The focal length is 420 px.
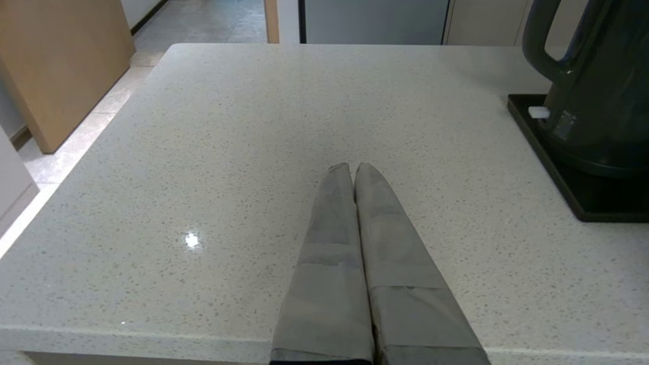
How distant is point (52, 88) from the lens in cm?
213.2

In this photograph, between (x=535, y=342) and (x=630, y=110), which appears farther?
(x=630, y=110)

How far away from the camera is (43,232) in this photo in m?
0.417

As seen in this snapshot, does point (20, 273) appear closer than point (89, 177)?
Yes

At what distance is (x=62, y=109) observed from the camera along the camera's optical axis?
2223 mm

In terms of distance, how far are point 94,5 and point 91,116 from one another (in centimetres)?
69.0

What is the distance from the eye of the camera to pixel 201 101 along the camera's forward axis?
2.040 ft

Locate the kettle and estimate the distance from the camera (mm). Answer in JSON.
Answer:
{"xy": [628, 66], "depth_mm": 414}

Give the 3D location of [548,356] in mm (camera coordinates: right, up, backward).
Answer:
(176, -137, -324)

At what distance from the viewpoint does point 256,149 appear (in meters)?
0.526

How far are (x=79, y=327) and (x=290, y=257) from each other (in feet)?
0.618

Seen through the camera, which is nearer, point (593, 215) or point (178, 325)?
point (178, 325)

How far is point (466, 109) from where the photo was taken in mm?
601

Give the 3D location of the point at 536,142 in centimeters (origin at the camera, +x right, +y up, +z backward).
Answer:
(25.8, 4.8, -51.5)

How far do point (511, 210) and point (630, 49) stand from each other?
0.186m

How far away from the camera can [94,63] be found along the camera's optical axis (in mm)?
2547

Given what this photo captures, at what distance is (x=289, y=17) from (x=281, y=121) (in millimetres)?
1505

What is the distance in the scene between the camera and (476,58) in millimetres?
736
